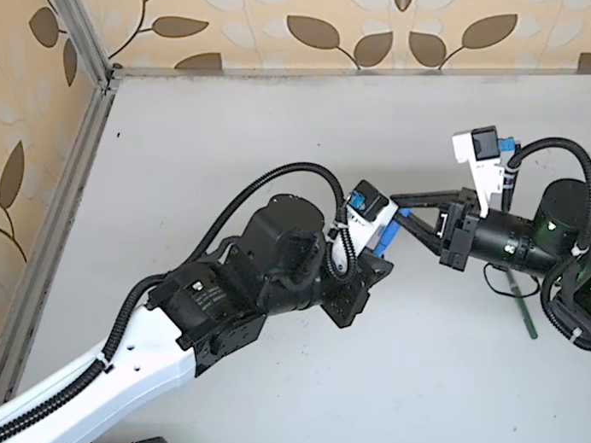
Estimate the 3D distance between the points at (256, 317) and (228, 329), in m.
0.031
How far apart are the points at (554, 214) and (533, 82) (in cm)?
67.2
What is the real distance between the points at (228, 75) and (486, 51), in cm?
50.5
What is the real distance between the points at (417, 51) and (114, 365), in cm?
86.6
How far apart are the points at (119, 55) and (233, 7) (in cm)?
27.6
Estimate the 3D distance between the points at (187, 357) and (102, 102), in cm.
86.1
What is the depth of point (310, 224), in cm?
56.0
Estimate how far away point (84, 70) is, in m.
1.221
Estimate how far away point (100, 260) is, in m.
0.983
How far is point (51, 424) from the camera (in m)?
0.444
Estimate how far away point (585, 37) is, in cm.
119.0
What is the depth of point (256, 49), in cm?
122.3
